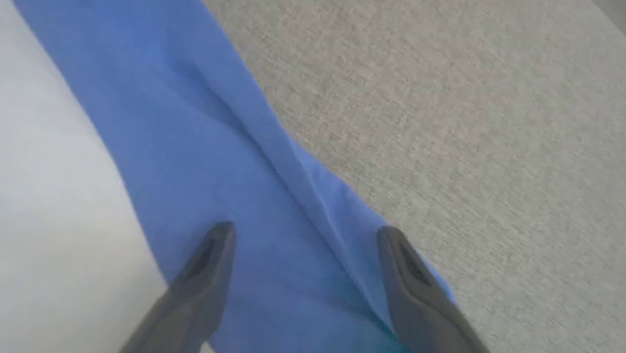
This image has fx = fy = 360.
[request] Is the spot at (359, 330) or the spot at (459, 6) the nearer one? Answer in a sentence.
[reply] The spot at (359, 330) and the spot at (459, 6) differ in depth, and the closer of them is the spot at (359, 330).
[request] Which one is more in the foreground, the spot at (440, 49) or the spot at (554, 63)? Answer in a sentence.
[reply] Weighing the spot at (440, 49) against the spot at (554, 63) for camera distance, the nearer is the spot at (440, 49).
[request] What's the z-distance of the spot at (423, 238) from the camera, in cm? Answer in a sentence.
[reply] Judging by eye, the spot at (423, 238) is 13.1 cm from the camera.
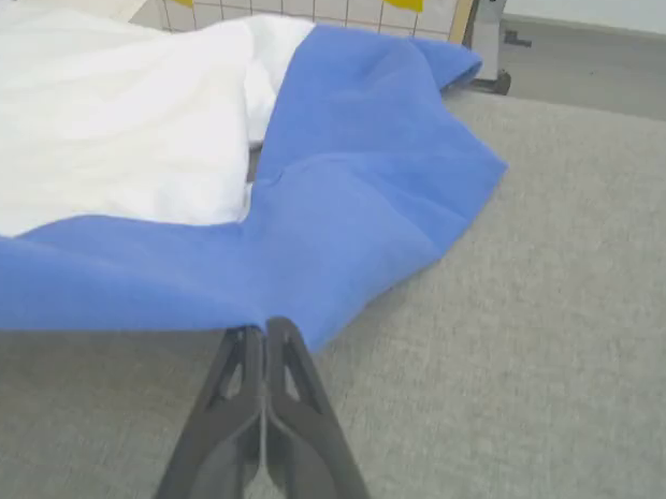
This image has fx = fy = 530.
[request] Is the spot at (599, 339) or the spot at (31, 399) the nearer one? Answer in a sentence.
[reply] The spot at (599, 339) and the spot at (31, 399) differ in depth, and the closer of them is the spot at (31, 399).
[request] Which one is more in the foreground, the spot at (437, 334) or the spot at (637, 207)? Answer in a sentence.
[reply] Weighing the spot at (437, 334) against the spot at (637, 207) for camera distance, the nearer is the spot at (437, 334).
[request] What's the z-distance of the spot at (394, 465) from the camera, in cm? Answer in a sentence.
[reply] Judging by eye, the spot at (394, 465) is 17.8 cm from the camera.
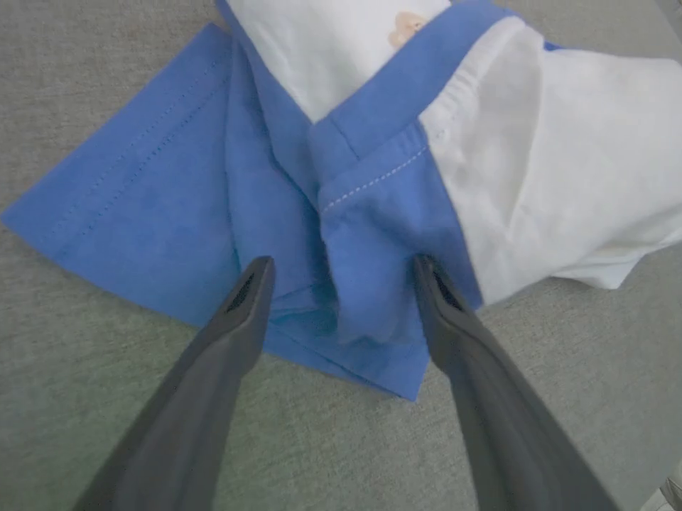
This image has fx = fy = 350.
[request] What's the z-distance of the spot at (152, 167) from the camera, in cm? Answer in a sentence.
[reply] Judging by eye, the spot at (152, 167) is 11.5 cm from the camera.
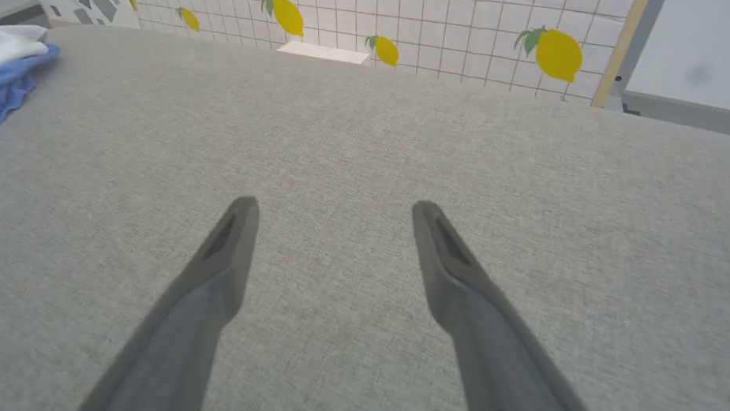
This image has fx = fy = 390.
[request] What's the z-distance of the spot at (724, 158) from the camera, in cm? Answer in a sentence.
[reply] Judging by eye, the spot at (724, 158) is 26.2 cm from the camera.
